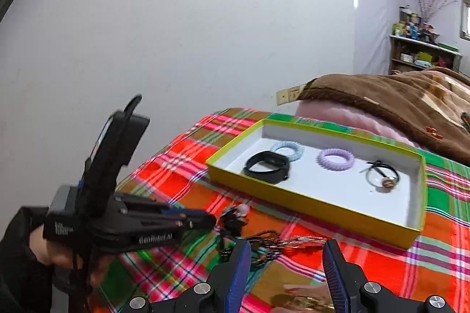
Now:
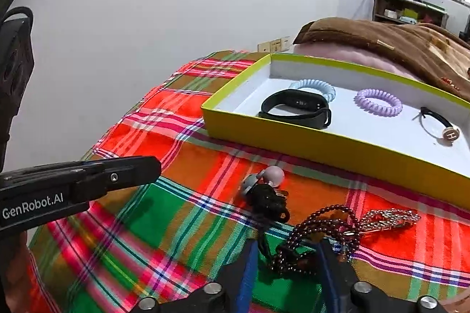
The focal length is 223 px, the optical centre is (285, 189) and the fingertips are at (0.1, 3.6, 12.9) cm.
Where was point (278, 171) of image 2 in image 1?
[245, 207]
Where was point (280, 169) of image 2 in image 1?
[248, 206]
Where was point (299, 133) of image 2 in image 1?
[261, 186]
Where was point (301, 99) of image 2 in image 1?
[273, 159]
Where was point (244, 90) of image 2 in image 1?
[239, 149]
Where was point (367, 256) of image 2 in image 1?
[285, 261]
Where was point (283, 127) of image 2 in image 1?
[252, 182]
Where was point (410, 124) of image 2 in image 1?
[355, 176]
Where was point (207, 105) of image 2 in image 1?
[210, 161]
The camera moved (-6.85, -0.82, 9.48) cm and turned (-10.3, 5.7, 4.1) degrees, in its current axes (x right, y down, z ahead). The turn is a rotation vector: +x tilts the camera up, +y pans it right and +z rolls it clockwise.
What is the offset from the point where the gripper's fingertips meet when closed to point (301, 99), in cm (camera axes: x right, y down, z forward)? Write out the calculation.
Match in image 1: (273, 159)
Lens distortion: small
With the camera's turn undone = (273, 159) rotated by (10.3, -5.7, -4.1) degrees = (246, 118)
Parallax in x = 246 - 301 = -55 px
Pixels from centre = 246 - 285 = -39 px
Depth = (focal length * move right - pixels from centre * move ahead) / parallax = (223 * (-6.85) - (-39) * 9.48) / (-55) = (-1527.55 - (-369.72)) / (-55) = -1157.83 / (-55) = 21.1 cm
Right of the camera ≈ 1.7 cm
Down from the camera ≈ -9.1 cm
Offset = (right, down, depth) - fingertips = (1.7, -9.1, 21.1) - (0.1, 3.6, 12.9) = (1.6, -12.7, 8.2) cm
Between the fingers? no
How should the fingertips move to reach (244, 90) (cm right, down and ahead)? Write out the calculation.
Match in image 1: (239, 149)
Lens distortion: small
With the camera's turn undone = (239, 149) rotated by (10.3, -5.7, -4.1) degrees = (208, 109)
Parallax in x = 208 - 244 = -36 px
Pixels from centre = 208 - 285 = -77 px
Depth = (focal length * move right - pixels from centre * move ahead) / parallax = (223 * (-6.85) - (-77) * 9.48) / (-36) = (-1527.55 - (-729.96)) / (-36) = -797.59 / (-36) = 22.2 cm
Right of the camera ≈ -4.5 cm
Down from the camera ≈ -10.8 cm
Offset = (right, down, depth) - fingertips = (-4.5, -10.8, 22.2) - (0.1, 3.6, 12.9) = (-4.6, -14.4, 9.3) cm
Between the fingers? no
